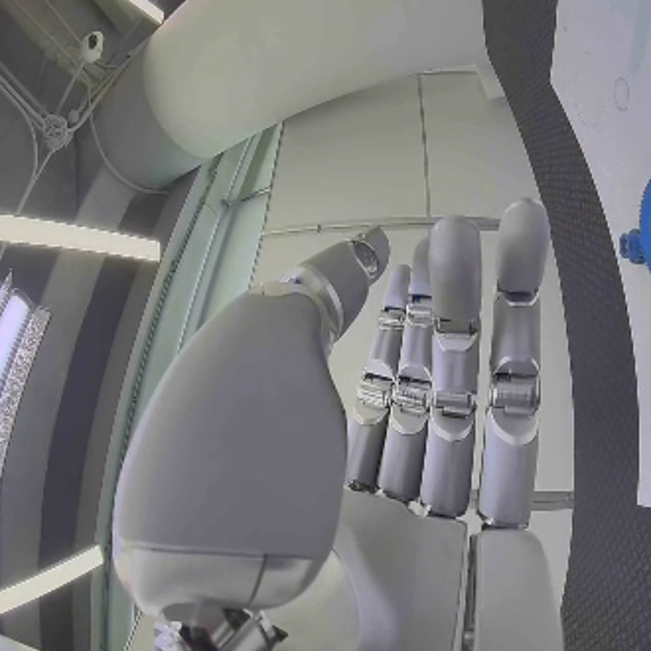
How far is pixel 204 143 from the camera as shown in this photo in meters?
1.242

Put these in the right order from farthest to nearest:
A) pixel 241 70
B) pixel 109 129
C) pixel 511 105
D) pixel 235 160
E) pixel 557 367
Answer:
pixel 235 160, pixel 109 129, pixel 241 70, pixel 557 367, pixel 511 105

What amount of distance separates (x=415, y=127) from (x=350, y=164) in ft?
1.162

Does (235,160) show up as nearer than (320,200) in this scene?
No

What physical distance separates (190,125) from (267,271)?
0.752 m

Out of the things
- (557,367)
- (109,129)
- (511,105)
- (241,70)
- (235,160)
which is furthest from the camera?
(235,160)

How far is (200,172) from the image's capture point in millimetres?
1534

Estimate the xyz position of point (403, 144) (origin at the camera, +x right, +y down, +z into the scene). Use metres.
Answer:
(0.363, -0.681, 1.128)

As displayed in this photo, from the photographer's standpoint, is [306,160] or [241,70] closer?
[241,70]

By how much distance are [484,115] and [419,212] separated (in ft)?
1.859

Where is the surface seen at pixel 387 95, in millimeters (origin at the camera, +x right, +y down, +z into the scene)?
(333, -997, 1237)

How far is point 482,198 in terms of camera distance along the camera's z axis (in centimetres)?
93.8

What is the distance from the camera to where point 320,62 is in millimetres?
870

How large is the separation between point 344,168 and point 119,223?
1.462 meters

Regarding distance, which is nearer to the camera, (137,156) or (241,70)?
(241,70)

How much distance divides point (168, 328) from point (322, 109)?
1.417m

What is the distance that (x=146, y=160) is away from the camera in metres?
1.312

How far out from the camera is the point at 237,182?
6.011 ft

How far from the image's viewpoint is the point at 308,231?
1219mm

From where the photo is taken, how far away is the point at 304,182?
1302mm

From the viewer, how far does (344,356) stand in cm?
97.1

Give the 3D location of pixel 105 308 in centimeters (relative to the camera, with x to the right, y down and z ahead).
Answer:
(-139.6, -9.9, 137.2)

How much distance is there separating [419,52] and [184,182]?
1483 mm
